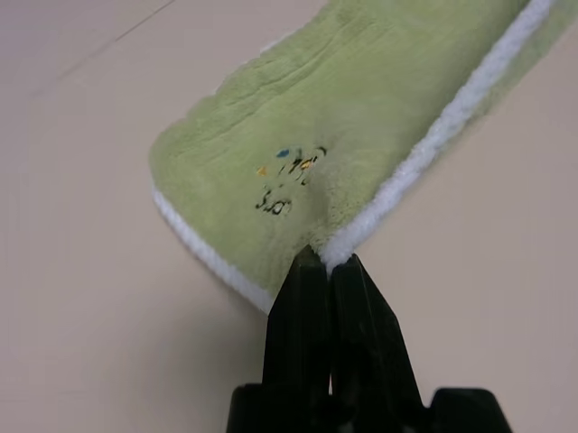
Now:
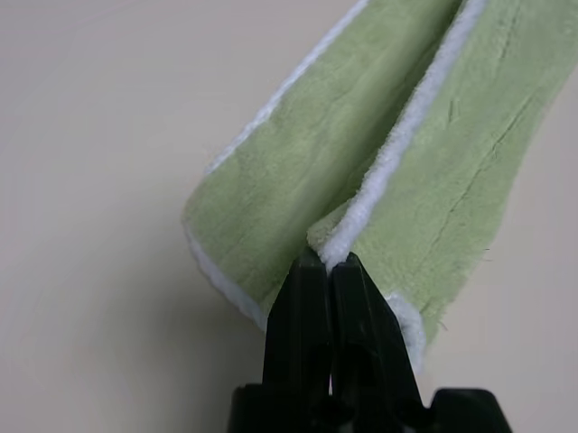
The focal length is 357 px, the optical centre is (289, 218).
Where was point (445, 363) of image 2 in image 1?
[470, 373]
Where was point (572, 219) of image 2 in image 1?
out of view
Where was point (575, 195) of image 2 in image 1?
out of view
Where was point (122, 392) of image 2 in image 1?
[190, 350]
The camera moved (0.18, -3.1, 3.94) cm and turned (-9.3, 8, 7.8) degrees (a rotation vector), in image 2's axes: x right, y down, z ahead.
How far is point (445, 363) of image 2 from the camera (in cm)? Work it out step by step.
Same point in image 1: (470, 373)
Lens distortion: small
Corrected for the turn = (470, 373) rotated by (9.3, -8, -7.8) degrees = (418, 282)
Parallax in y = 282 - 363 = -81 px
Pixels from centre = 282 - 218 = 64 px
Depth = (focal length * move down - pixels from centre * move ahead) / parallax = (357 * (-3.1) - 64 * 3.94) / (-81) = (-1106.7 - 252.16) / (-81) = -1358.86 / (-81) = 16.8 cm
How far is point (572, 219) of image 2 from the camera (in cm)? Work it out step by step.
Same point in image 1: out of view, so can't triangulate
Depth: about 18.6 cm
